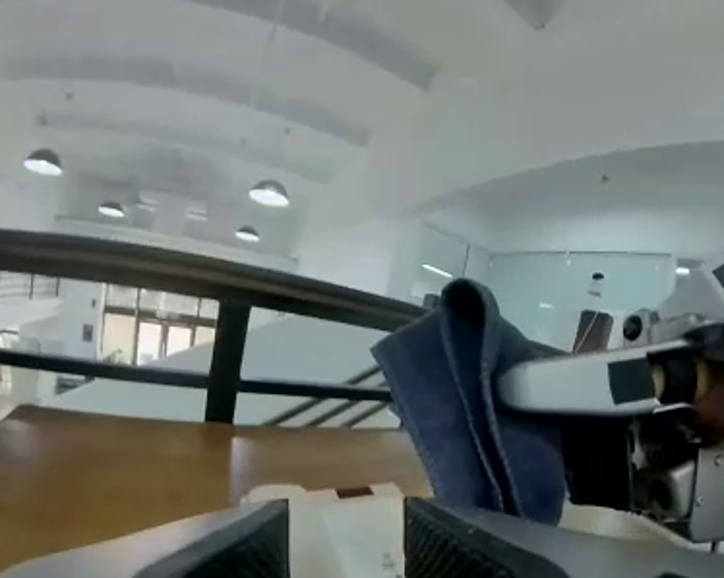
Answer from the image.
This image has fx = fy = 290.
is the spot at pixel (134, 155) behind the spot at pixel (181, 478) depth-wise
yes
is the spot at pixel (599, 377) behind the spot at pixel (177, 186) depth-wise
no
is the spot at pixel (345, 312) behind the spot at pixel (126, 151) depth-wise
no
